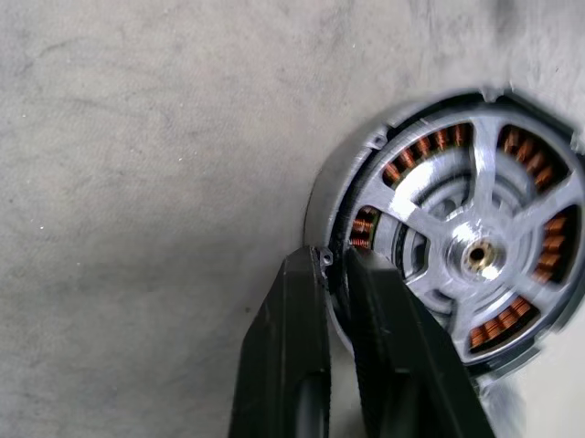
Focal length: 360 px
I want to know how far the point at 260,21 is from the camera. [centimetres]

9.6 centimetres

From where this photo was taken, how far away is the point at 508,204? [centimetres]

10.8 centimetres

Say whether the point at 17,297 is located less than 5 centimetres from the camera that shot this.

Nope

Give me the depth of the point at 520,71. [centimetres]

14.8 centimetres

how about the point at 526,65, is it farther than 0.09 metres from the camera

Yep

